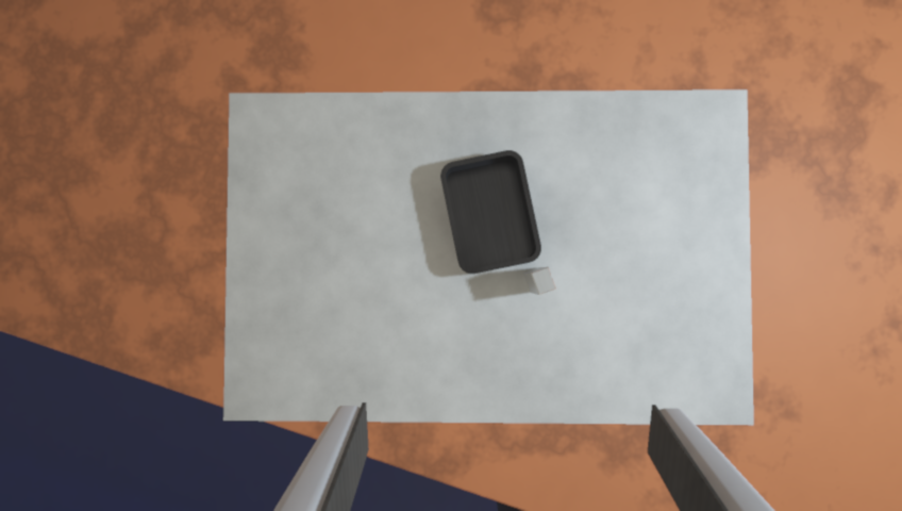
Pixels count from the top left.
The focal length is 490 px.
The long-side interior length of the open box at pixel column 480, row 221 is 9 centimetres.
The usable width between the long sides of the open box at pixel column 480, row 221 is 6 centimetres.
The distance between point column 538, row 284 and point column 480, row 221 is 8 centimetres.
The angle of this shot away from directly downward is 2 degrees.
